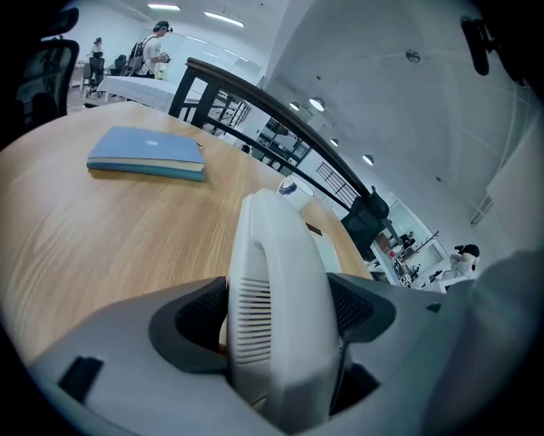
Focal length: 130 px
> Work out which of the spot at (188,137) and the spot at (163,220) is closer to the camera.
The spot at (163,220)
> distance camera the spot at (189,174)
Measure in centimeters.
21.5 centimetres
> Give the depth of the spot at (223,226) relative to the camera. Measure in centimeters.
20.5 centimetres
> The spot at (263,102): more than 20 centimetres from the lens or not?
Yes
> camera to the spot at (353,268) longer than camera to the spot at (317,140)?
No
